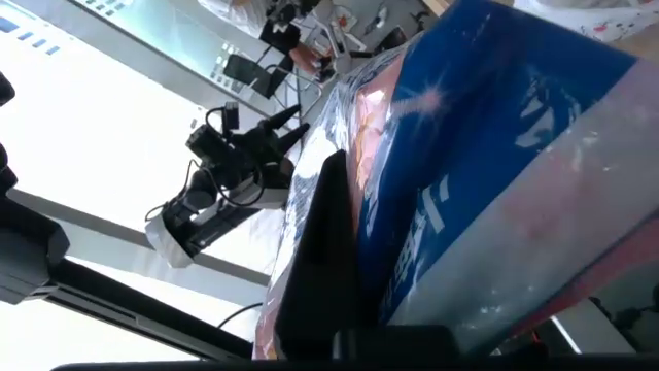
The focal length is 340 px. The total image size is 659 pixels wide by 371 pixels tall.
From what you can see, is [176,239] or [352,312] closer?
[352,312]

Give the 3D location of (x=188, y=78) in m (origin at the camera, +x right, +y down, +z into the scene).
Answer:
(-1.101, -0.818, 2.623)

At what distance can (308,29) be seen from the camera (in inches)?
124.91

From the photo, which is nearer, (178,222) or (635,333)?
(178,222)

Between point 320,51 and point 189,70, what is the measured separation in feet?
3.823

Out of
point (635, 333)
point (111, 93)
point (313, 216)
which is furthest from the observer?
point (111, 93)

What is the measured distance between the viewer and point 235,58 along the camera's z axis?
301.0cm

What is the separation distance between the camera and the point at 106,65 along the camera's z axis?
92.92 inches

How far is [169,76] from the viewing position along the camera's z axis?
2583 mm

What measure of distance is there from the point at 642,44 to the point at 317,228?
54.2 centimetres

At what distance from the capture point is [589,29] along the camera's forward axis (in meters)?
0.394

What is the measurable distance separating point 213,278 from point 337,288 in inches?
67.56

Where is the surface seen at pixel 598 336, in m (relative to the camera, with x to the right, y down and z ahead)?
(0.633, 0.361, 0.785)

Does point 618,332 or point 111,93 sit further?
point 111,93

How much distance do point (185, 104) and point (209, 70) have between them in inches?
20.64

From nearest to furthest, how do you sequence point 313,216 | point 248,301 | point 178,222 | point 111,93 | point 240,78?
1. point 313,216
2. point 178,222
3. point 248,301
4. point 111,93
5. point 240,78

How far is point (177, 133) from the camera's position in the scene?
7.992ft

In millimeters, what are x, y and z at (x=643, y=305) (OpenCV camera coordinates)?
(791, 310, 844)

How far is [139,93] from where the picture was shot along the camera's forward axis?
240.8 cm

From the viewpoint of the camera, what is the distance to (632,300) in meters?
0.863

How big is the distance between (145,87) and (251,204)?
2330 millimetres

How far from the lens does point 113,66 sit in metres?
2.389

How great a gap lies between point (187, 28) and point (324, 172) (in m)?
3.592
